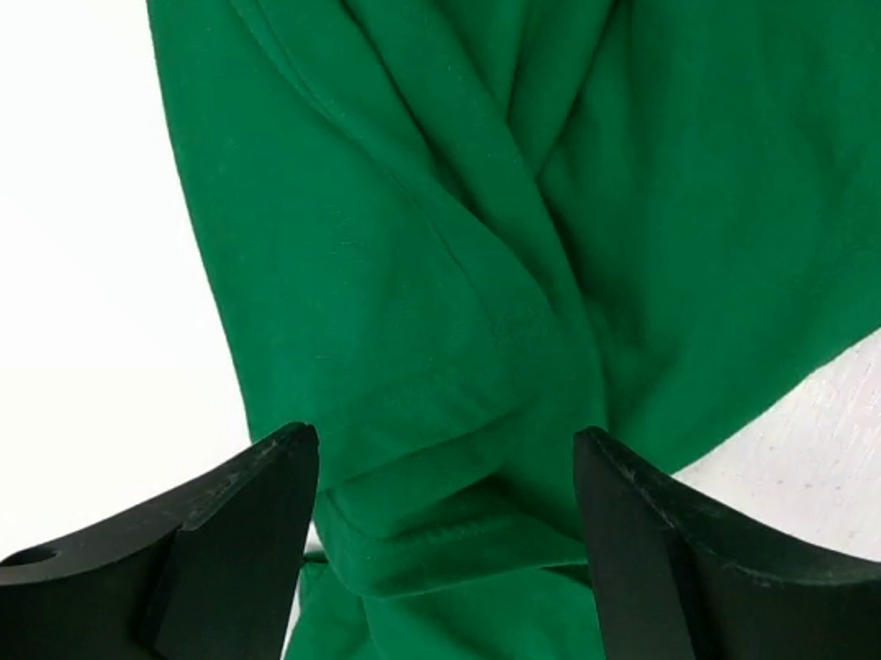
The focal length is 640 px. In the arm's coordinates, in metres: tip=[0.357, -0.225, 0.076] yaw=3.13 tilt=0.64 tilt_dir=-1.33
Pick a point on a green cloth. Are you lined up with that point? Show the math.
Green cloth: at (515, 205)
Going straight down, the gripper lands at: (467, 389)
Error right in the image ≈ 0.011 m
Error up in the image ≈ 0.050 m
Image right, in the arm's axes = (cos(yaw), sin(yaw)) = (cos(3.13), sin(3.13)) = (-1.000, 0.012)
Image up, in the arm's axes = (-sin(yaw), cos(yaw)) = (-0.012, -1.000)
Move = error right · image right + error up · image up = 0.011 · (-1.000, 0.012) + 0.050 · (-0.012, -1.000) = (-0.012, -0.050) m
Target = tip + move = (0.357, -0.225) + (-0.012, -0.050) = (0.345, -0.275) m
Length of the move = √((-0.012)² + (-0.050)²) = 0.051 m
Lined up (within 0.02 m)? 0.051 ≥ 0.02, so no
